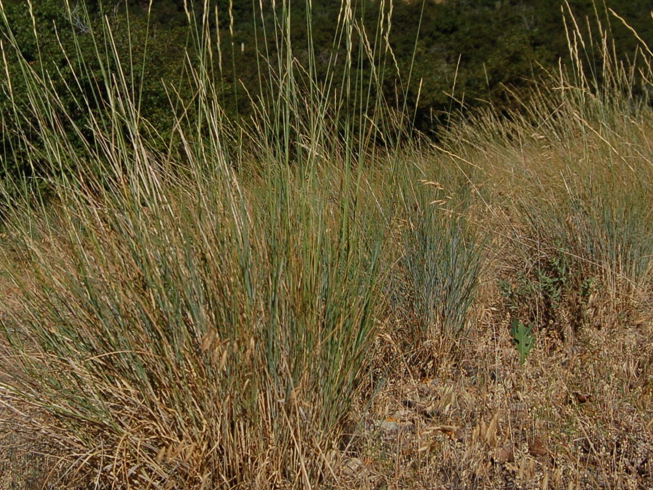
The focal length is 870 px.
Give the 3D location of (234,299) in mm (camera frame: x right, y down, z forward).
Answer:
(-236, 134, 2178)

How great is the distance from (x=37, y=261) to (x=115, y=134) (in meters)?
0.47

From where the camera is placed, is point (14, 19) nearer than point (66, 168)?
No

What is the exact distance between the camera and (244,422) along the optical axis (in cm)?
223

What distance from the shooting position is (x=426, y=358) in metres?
3.39

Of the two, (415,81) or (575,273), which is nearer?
(575,273)

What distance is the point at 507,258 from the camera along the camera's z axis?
4156mm

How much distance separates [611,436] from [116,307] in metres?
1.40

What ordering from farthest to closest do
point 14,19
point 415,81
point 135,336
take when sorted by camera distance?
point 415,81
point 14,19
point 135,336

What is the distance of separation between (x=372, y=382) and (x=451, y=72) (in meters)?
8.00

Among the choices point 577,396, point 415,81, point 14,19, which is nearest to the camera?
point 577,396

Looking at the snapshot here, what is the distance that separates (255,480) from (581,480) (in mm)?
835

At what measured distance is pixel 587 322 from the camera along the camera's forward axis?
353 centimetres

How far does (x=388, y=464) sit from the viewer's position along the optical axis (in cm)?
244

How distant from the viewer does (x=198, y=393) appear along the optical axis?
2222 mm

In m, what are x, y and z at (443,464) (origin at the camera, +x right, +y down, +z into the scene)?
(0.31, 0.60, 2.52)

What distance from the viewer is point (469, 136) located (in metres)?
5.18

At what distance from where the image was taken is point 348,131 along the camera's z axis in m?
2.46

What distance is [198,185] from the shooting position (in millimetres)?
2223

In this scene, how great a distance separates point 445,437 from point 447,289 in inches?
32.7

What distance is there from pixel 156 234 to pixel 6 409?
2.41 feet

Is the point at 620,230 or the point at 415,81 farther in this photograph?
the point at 415,81

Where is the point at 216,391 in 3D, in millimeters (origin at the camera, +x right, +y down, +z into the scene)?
(-279, 361, 2170)
